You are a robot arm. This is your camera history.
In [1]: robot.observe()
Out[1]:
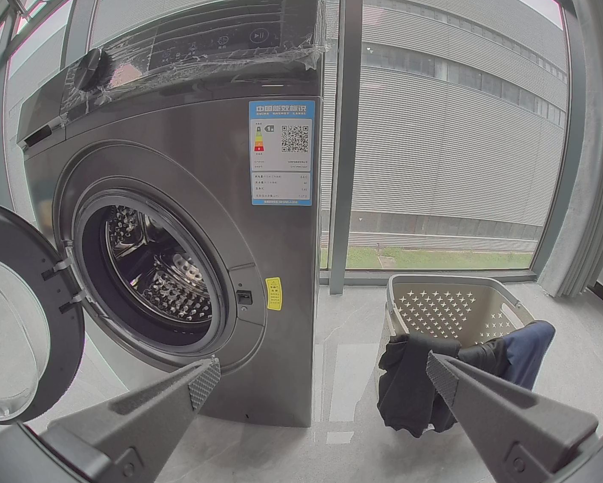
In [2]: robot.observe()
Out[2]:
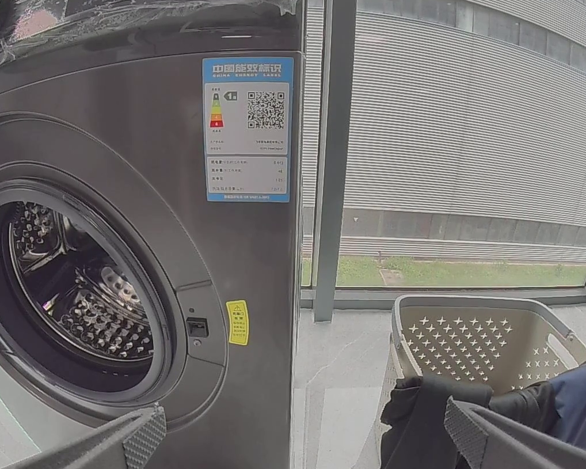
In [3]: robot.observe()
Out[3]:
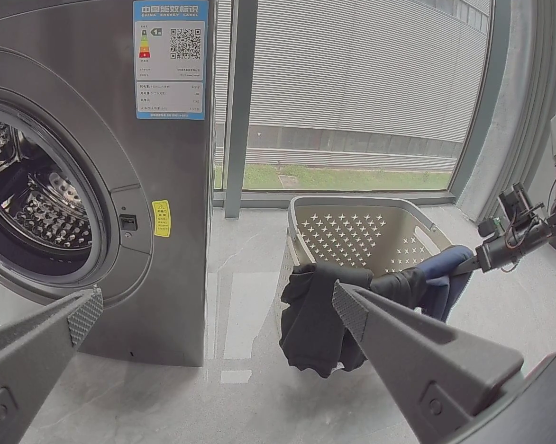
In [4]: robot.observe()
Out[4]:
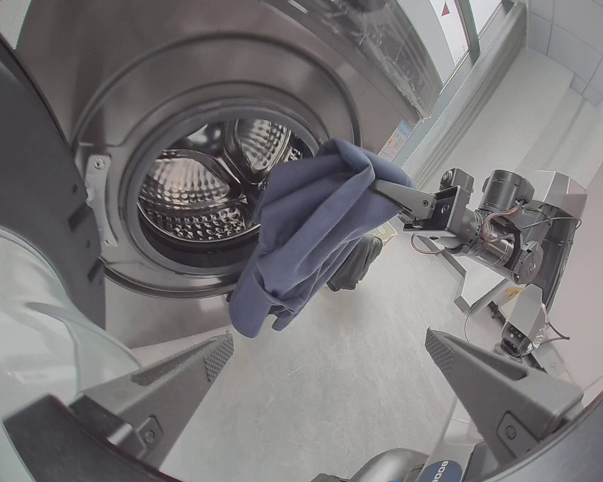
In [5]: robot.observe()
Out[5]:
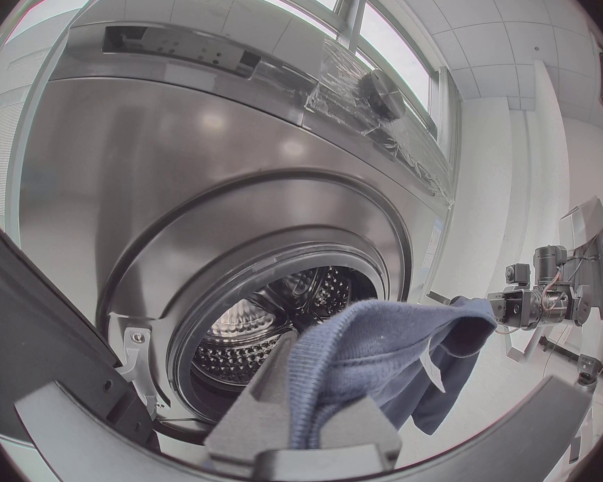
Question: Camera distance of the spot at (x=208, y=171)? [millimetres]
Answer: ~108 millimeters

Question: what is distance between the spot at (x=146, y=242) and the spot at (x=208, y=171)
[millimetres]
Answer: ~66 millimeters

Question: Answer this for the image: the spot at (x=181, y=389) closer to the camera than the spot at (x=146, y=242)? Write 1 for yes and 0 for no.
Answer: 0

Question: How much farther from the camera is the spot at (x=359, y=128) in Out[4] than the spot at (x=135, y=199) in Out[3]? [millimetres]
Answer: 42 millimeters

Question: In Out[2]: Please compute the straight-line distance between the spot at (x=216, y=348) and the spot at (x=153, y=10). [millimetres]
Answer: ~316 millimeters

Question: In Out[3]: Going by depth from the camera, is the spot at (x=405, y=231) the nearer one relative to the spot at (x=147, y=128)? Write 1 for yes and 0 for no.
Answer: 0

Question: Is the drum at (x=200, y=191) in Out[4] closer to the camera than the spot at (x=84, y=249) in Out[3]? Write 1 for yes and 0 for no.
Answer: 0

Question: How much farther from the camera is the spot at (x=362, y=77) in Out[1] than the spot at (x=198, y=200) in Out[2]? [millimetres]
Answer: 567 millimeters

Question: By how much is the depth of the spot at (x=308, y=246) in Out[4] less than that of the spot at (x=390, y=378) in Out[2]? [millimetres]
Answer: 307 millimeters

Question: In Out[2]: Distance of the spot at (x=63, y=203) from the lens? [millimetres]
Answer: ~250 millimeters

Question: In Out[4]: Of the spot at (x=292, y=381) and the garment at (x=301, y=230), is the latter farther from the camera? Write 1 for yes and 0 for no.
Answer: 0

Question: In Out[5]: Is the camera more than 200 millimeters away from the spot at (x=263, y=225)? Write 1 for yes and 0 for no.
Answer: 0

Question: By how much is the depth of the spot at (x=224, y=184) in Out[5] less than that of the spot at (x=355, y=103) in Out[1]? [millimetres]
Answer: 614 millimeters

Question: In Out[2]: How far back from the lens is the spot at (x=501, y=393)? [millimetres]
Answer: ~599 millimeters

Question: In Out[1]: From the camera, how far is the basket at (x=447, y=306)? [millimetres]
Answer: ~585 millimeters

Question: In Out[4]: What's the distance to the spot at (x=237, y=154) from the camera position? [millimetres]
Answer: ~544 millimeters

